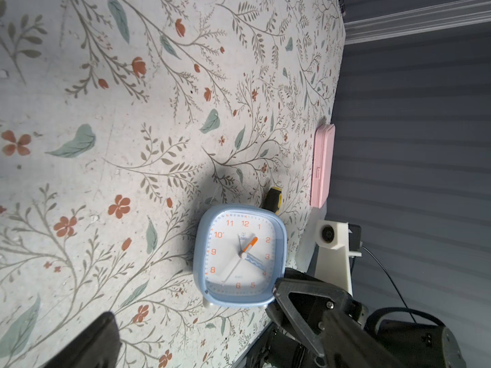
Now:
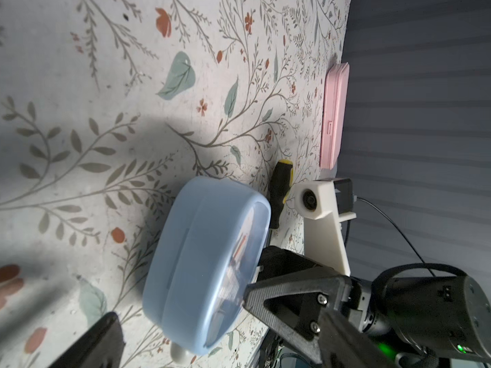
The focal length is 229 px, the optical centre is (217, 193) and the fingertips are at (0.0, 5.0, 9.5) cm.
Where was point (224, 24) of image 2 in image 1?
[239, 95]
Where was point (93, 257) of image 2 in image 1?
[156, 210]
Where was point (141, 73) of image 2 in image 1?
[193, 118]
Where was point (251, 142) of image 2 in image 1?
[251, 169]
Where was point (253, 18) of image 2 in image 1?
[257, 92]
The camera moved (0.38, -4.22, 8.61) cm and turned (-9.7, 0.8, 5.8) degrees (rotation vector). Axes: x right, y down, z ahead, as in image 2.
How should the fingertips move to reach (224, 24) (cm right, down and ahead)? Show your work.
Match in image 1: (239, 95)
Lens distortion: small, but non-square pixels can throw off triangulation
Depth by eye ≈ 15.6 cm
Right of the camera ≈ 0.4 cm
Down from the camera ≈ -10.8 cm
Offset = (right, down, depth) - fingertips = (0.4, -10.8, 15.6) - (0.0, 5.0, 9.5) = (0.4, -15.8, 6.1) cm
Between the fingers? no
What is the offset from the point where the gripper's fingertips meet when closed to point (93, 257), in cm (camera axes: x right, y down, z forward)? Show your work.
Match in image 1: (156, 210)
Lens distortion: small
Without the rotation = (156, 210) rotated by (9.7, -0.8, -5.8) degrees = (153, 177)
Parallax in y = 177 - 257 = -80 px
Pixels from centre = 177 - 193 = -16 px
Depth = (focal length * move down - pixels from centre * move ahead) / parallax = (229 * (-4.22) - (-16) * 8.61) / (-80) = (-966.38 - (-137.76)) / (-80) = -828.62 / (-80) = 10.4 cm
Right of the camera ≈ -5.7 cm
Down from the camera ≈ 2.7 cm
Offset = (right, down, depth) - fingertips = (-5.7, 2.7, 10.4) - (0.0, 5.0, 9.5) = (-5.7, -2.3, 0.9) cm
Between the fingers? no
